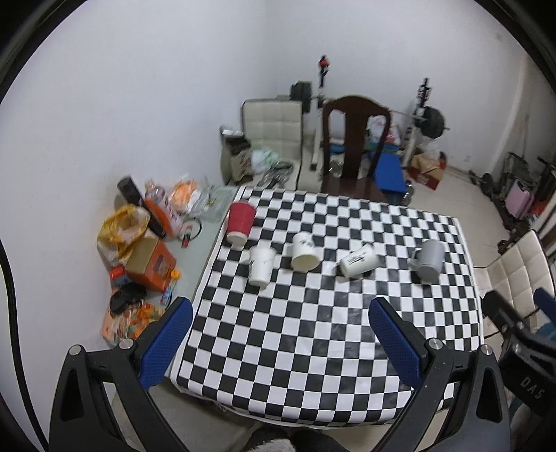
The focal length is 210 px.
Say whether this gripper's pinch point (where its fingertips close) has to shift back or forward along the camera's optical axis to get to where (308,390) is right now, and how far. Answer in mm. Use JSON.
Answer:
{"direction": "forward", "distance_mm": 261}

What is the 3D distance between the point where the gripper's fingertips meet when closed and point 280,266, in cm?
46.5

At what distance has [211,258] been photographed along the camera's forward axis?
61.7 cm

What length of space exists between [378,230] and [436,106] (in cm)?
213.5

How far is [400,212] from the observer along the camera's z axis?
692 mm

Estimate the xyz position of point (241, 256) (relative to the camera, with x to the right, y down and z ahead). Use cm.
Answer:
(-11.4, 6.2, 61.8)

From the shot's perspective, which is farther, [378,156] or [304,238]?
[378,156]

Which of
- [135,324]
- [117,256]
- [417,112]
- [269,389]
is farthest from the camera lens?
[417,112]

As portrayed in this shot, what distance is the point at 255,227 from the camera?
2.235 feet

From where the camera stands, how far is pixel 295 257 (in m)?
0.538

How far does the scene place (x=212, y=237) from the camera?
0.666m

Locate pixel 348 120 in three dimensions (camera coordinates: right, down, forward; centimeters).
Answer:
(39.3, -66.3, 104.9)

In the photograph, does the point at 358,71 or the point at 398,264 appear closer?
the point at 398,264

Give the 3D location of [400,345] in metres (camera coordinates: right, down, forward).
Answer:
(0.055, 0.050, 0.076)

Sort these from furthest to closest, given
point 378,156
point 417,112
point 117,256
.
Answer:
point 417,112 > point 378,156 > point 117,256

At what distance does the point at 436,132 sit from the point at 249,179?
176.0 cm

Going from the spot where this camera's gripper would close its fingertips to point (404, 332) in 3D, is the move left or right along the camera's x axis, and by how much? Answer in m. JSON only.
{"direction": "right", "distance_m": 0.057}

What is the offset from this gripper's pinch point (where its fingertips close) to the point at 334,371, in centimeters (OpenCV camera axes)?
(12.7, 28.2, 28.5)

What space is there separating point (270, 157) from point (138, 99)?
0.940m

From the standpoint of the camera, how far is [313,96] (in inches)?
69.69

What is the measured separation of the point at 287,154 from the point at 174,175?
2.814 feet

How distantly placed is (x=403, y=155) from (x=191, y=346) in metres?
2.429

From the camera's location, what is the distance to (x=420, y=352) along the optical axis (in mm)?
64

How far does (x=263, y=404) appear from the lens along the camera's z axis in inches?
14.70

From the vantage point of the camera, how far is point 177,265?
60.8 centimetres

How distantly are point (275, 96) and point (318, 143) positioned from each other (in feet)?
2.302

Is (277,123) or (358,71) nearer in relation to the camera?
(277,123)
